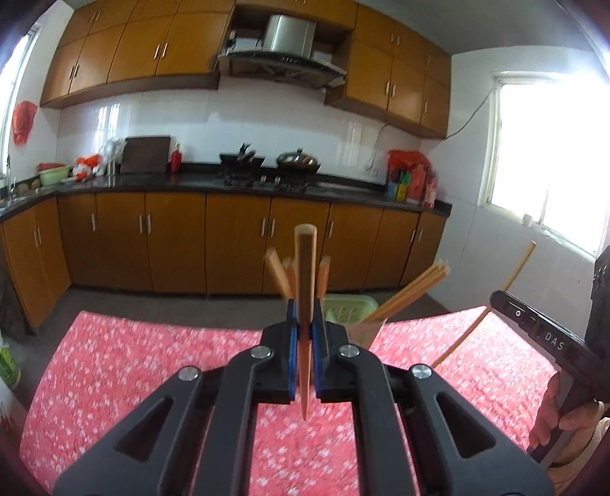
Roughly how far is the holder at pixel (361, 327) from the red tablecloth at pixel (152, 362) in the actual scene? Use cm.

35.3 centimeters

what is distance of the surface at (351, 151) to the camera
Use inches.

76.7 inches

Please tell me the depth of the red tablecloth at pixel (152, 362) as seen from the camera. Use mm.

307 millimeters

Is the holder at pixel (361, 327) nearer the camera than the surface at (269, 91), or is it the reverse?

the holder at pixel (361, 327)

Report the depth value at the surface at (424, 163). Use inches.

75.0 inches

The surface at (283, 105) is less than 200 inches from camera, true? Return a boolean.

true

